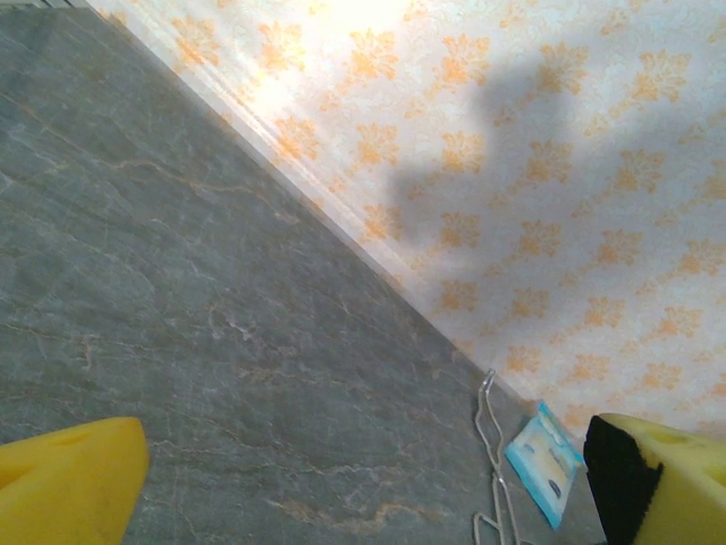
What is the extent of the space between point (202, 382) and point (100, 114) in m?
0.238

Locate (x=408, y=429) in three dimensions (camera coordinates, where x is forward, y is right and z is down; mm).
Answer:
(406, 47, 142)

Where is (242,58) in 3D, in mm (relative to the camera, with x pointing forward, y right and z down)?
(478, -124, -232)

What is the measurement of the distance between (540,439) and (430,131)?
1.344ft

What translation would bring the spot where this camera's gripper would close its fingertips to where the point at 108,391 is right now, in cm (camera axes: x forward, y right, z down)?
(14.2, -13.4, 2.8)

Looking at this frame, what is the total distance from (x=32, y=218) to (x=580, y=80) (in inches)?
19.00

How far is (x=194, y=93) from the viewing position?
48.4 cm

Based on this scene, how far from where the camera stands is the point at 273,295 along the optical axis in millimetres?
381

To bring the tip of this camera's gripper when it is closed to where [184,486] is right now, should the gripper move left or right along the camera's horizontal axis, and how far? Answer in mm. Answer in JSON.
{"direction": "left", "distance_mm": 93}

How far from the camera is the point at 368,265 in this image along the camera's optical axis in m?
0.540

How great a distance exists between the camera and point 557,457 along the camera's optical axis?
0.570 metres

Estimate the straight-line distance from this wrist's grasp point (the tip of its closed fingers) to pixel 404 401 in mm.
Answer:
348

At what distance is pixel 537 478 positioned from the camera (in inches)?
20.16

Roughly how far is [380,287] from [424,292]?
90 millimetres

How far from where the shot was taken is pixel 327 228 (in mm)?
518

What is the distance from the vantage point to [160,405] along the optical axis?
0.252m

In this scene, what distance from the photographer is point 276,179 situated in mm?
497

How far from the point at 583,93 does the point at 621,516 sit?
0.471 meters

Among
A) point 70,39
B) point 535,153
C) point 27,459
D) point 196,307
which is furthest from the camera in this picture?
point 535,153

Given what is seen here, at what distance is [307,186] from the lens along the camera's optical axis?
1.744ft

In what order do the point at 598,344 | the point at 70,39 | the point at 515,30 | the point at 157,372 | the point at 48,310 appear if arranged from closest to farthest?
the point at 48,310 < the point at 157,372 < the point at 70,39 < the point at 515,30 < the point at 598,344

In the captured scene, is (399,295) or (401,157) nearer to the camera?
(401,157)

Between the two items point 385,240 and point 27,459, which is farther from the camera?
point 385,240

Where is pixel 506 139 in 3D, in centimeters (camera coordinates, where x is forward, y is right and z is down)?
(48.4, 16.2, -14.6)

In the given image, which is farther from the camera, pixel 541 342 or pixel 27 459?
pixel 541 342

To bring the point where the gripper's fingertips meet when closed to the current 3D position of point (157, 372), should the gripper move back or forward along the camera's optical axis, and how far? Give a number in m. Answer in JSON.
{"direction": "forward", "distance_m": 0.169}

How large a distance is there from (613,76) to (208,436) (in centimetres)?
48.3
